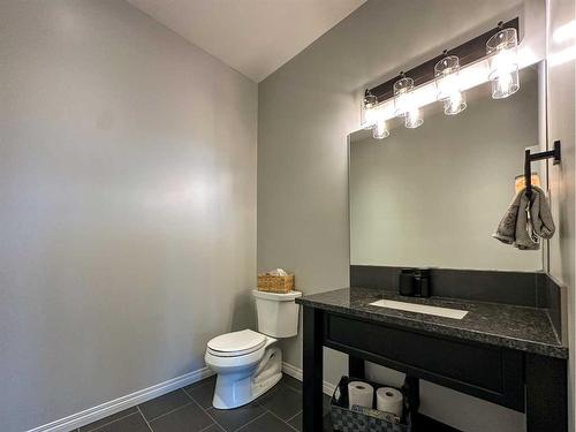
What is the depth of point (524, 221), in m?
0.949
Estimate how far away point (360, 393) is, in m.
1.528
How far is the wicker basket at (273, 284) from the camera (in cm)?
226.6
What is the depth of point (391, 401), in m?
1.441
